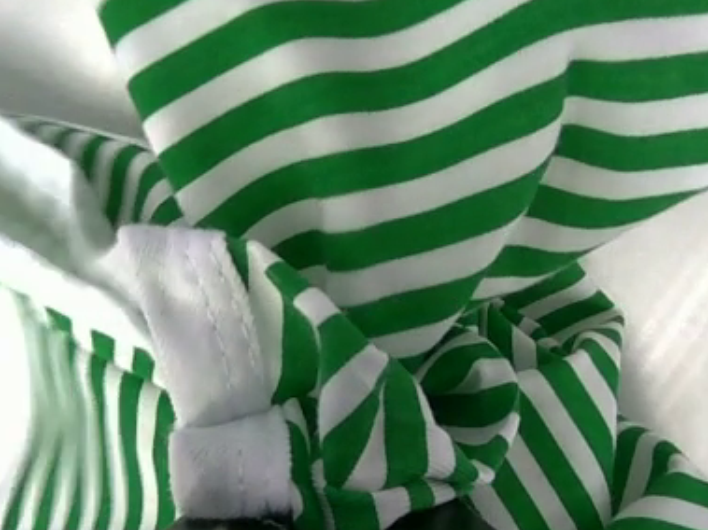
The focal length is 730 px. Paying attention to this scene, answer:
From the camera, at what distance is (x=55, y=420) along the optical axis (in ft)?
0.562

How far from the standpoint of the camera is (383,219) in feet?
0.397

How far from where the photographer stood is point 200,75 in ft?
0.395

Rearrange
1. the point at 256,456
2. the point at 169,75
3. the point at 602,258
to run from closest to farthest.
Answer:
the point at 256,456
the point at 169,75
the point at 602,258

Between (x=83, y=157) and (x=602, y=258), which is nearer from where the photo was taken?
(x=83, y=157)

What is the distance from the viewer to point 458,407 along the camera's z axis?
0.403ft

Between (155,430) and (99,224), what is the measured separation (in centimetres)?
4.5

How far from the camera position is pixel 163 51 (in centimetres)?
12.0

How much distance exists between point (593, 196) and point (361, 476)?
7.5cm

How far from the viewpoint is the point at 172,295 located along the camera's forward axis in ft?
0.312

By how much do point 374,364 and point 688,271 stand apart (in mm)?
118

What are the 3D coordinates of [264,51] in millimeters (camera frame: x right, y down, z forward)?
(-15, -34, 121)

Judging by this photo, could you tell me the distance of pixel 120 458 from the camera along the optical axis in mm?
161

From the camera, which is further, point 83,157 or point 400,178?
point 83,157

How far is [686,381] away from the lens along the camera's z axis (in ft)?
0.628

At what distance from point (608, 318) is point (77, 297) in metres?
0.120

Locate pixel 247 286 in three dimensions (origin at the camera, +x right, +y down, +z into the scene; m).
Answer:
(-0.014, 0.003, 0.098)

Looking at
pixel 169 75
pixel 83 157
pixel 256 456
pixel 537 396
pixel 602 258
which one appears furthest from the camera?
pixel 602 258

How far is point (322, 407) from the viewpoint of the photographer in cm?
9.2

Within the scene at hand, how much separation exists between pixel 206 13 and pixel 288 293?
0.170 feet

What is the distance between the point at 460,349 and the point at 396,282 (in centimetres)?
1.8

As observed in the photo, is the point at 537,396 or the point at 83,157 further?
the point at 83,157

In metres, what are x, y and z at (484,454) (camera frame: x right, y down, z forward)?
(0.021, 0.030, 0.115)
